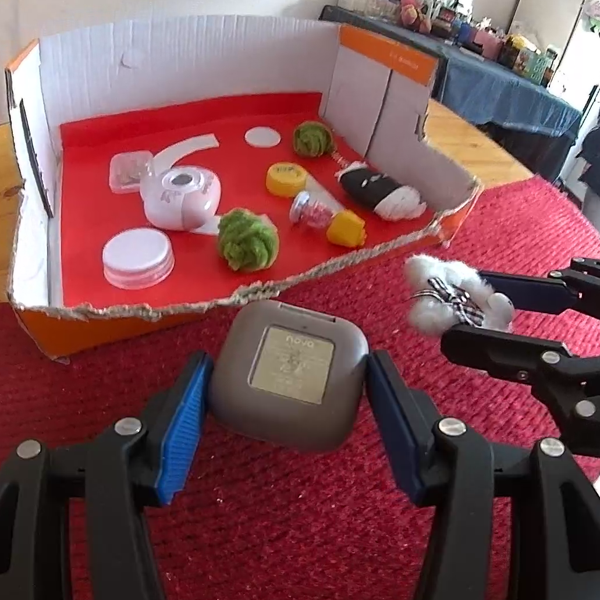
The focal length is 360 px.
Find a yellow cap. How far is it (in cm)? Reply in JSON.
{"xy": [286, 179], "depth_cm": 25.0}
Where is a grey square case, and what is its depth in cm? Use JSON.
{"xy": [289, 383], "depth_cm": 10.4}
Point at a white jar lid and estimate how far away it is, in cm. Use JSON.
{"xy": [138, 261], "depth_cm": 17.1}
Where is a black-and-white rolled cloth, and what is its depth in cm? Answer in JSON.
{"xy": [376, 194], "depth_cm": 23.6}
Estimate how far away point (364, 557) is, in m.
0.109
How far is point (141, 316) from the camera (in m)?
0.126
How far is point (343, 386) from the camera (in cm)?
10.5
